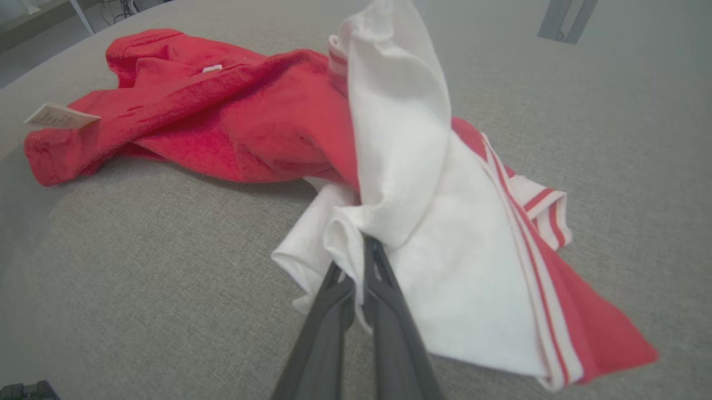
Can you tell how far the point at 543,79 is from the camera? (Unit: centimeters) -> about 22.0 centimeters
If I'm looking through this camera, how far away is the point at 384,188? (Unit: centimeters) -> about 9.0 centimeters
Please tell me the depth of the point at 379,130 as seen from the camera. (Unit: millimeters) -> about 95 millimeters
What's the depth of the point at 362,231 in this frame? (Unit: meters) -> about 0.091 meters
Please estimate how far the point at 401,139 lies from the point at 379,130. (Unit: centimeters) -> about 0.8 centimeters
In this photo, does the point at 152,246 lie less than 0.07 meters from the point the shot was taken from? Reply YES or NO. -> NO
